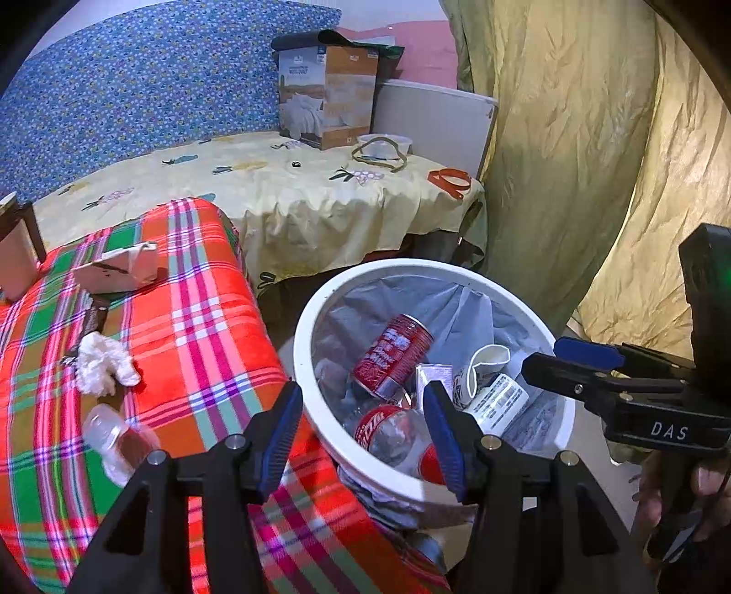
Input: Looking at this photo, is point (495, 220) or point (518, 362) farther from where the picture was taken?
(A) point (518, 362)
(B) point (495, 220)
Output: (B)
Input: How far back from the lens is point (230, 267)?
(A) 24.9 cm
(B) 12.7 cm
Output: (A)
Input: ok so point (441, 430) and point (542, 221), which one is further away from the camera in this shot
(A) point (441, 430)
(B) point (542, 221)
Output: (B)
